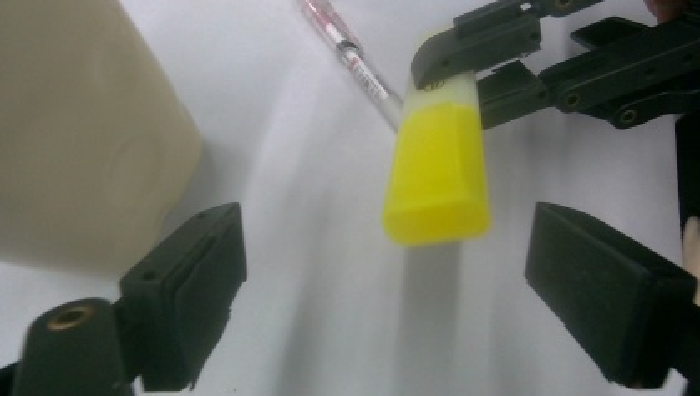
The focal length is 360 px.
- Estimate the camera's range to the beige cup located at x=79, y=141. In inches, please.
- I'd say 3.8 inches.
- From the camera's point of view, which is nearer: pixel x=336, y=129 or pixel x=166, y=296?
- Looks like pixel x=166, y=296.
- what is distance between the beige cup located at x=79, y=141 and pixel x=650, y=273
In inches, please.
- roughly 5.3 inches
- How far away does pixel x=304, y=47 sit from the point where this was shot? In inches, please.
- 8.0 inches.
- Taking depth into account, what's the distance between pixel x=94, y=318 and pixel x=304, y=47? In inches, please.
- roughly 7.0 inches
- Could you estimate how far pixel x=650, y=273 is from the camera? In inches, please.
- I'd estimate 2.4 inches.
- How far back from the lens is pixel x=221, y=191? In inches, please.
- 6.7 inches or so.
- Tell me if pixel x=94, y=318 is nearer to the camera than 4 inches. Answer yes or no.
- yes
